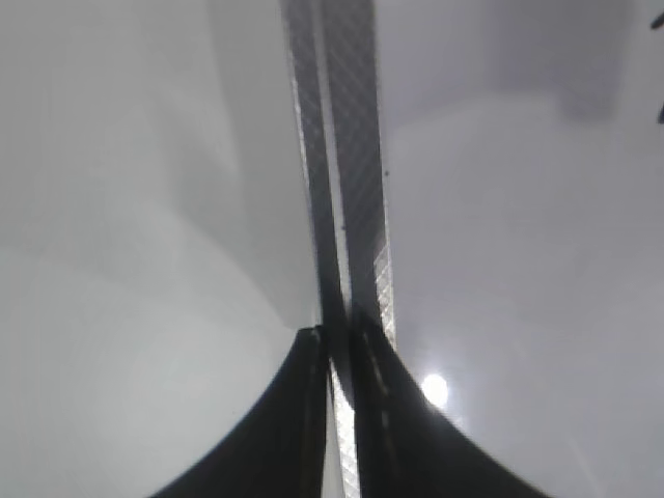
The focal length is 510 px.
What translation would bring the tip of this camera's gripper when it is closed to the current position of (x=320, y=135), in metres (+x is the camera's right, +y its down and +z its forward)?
(-0.006, -0.058, 0.001)

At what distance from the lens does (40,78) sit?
0.374 feet

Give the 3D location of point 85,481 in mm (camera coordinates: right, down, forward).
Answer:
(-78, 79, 163)

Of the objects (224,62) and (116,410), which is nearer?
(224,62)

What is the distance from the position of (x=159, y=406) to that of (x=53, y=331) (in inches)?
1.46

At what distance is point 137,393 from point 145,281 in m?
0.04

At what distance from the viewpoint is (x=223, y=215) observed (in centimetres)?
13.0

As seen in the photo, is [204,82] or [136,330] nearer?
[204,82]

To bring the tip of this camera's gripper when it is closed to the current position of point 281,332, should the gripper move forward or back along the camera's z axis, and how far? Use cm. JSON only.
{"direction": "forward", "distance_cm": 2.6}

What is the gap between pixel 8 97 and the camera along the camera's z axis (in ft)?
0.38

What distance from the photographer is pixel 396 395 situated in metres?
0.09

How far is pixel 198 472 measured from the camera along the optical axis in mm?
66

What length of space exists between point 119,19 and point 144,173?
0.04 m

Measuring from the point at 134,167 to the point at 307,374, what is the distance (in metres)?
0.07

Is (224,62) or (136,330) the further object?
(136,330)

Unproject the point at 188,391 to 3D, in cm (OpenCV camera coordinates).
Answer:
(-4.3, 4.7, 15.2)

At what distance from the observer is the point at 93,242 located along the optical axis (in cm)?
13.3

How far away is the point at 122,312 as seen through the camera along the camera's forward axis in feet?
0.47

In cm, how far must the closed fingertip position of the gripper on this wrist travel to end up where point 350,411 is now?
1.7

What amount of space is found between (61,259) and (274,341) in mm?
60

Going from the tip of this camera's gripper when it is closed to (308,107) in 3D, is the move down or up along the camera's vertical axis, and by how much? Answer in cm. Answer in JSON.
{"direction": "up", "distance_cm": 6.4}

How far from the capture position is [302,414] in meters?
0.08

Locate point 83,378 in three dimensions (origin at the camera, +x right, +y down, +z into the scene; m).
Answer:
(-0.072, 0.042, 0.149)

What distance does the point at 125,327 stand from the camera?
143 millimetres
